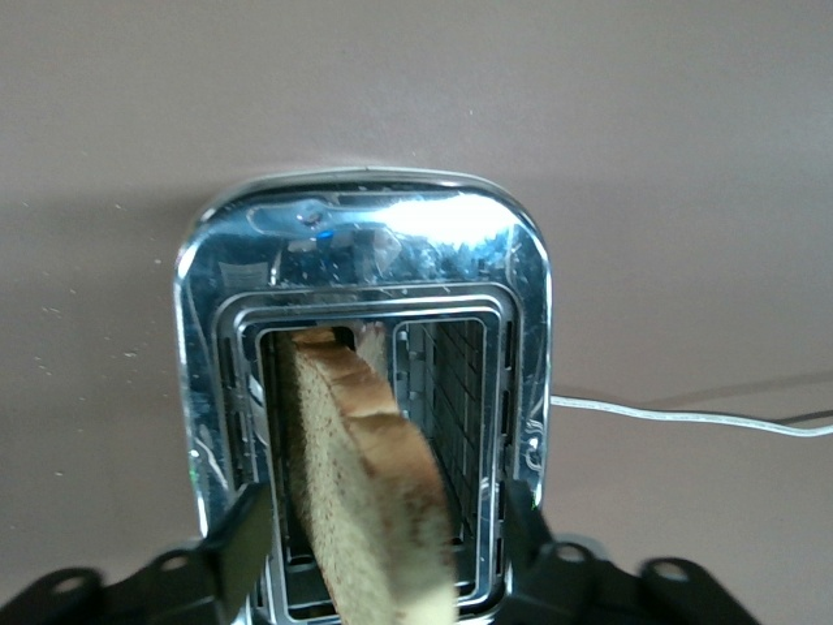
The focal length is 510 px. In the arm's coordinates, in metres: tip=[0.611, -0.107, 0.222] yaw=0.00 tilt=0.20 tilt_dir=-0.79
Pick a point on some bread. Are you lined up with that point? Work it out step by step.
Bread: pixel (368, 495)
Where the gripper would land: (386, 497)
Offset right in the picture ≈ -0.006 m
Offset up in the picture ≈ 0.017 m
Picture right, in the arm's axes = (cos(yaw), sin(yaw)) = (cos(0.00), sin(0.00)) = (1.000, 0.000)
Picture up, in the arm's axes = (-sin(yaw), cos(yaw)) = (0.000, 1.000)
Move = offset right × picture right + offset up × picture up = -0.006 × (1.000, 0.000) + 0.017 × (0.000, 1.000) = (-0.006, 0.017) m
Target = tip + move = (0.611, -0.107) + (-0.006, 0.017) = (0.605, -0.090) m
Length of the move = √((-0.006)² + 0.017²) = 0.018 m
Lined up (within 0.02 m)? 0.018 < 0.02, so yes
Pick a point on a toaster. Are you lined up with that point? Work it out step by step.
Toaster: pixel (426, 261)
Where the gripper would land: (386, 497)
Offset right in the picture ≈ 0.021 m
Offset up in the picture ≈ 0.070 m
Picture right, in the arm's axes = (cos(yaw), sin(yaw)) = (cos(0.00), sin(0.00)) = (1.000, 0.000)
Picture up, in the arm's axes = (-sin(yaw), cos(yaw)) = (0.000, 1.000)
Move = offset right × picture right + offset up × picture up = 0.021 × (1.000, 0.000) + 0.070 × (0.000, 1.000) = (0.021, 0.070) m
Target = tip + move = (0.611, -0.107) + (0.021, 0.070) = (0.632, -0.037) m
Length of the move = √(0.021² + 0.070²) = 0.073 m
Lined up (within 0.02 m)? 0.073 ≥ 0.02, so no
